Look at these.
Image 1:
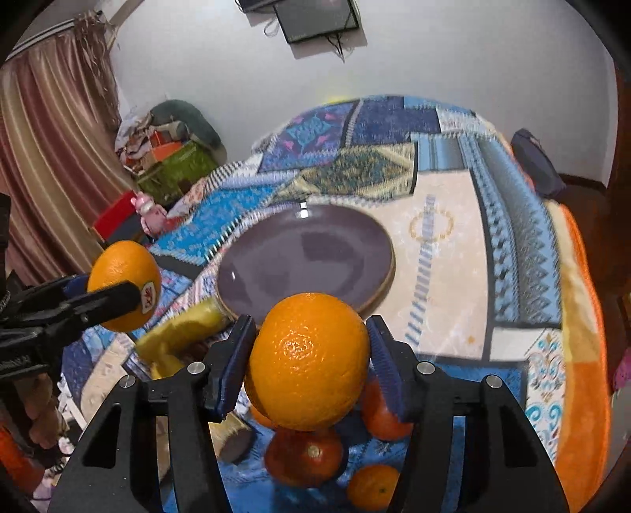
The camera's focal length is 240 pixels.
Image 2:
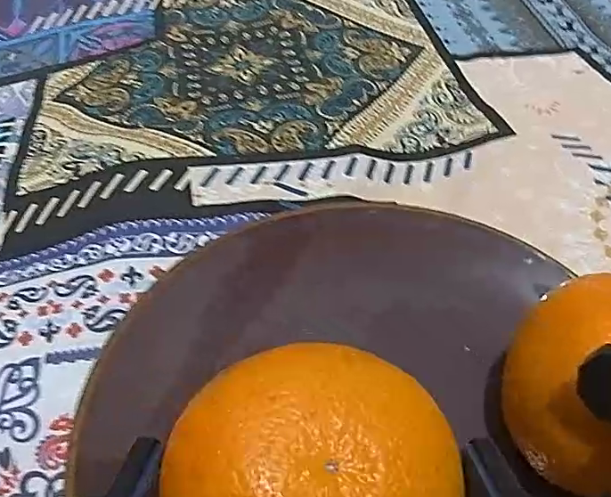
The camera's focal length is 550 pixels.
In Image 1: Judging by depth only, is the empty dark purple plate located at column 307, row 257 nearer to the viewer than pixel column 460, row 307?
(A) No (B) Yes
(A) No
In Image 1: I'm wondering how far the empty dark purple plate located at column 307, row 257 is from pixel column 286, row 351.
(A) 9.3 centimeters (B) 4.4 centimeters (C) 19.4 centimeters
(C) 19.4 centimeters
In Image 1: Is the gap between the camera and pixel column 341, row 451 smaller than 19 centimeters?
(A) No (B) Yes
(B) Yes
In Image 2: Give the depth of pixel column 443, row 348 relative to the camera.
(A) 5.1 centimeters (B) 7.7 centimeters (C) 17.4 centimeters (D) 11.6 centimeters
(C) 17.4 centimeters
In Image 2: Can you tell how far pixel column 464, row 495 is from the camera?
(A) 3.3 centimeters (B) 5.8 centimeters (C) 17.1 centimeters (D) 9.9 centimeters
(D) 9.9 centimeters
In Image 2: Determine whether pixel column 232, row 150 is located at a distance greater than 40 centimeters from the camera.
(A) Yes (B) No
(B) No
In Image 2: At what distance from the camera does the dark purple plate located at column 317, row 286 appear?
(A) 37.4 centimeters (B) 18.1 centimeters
(B) 18.1 centimeters
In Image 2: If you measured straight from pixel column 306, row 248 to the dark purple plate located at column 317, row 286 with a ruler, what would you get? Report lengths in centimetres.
1.4 centimeters.
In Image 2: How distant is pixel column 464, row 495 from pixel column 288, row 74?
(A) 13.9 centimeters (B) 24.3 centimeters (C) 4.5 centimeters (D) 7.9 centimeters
(B) 24.3 centimeters
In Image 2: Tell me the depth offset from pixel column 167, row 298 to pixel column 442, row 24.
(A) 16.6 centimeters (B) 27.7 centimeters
(A) 16.6 centimeters
